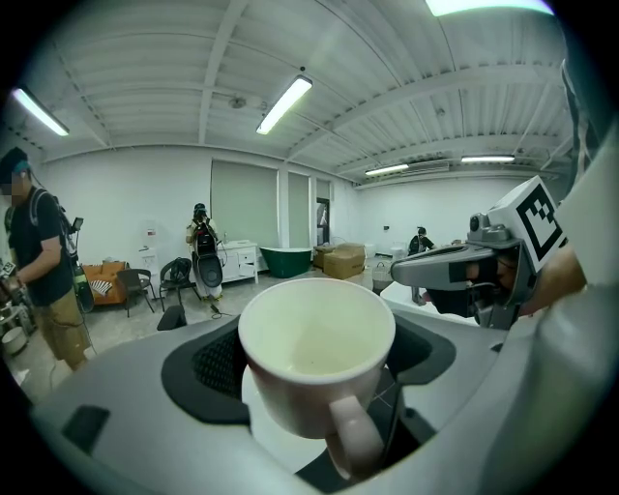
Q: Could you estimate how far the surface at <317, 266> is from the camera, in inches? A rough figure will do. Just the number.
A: 142
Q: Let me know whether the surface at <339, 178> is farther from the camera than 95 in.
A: yep
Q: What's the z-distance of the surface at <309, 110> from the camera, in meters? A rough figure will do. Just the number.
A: 1.71
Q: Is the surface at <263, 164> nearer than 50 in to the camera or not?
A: nope
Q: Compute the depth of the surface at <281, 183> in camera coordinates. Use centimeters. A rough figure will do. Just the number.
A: 329
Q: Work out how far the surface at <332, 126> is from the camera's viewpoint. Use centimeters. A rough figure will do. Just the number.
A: 197
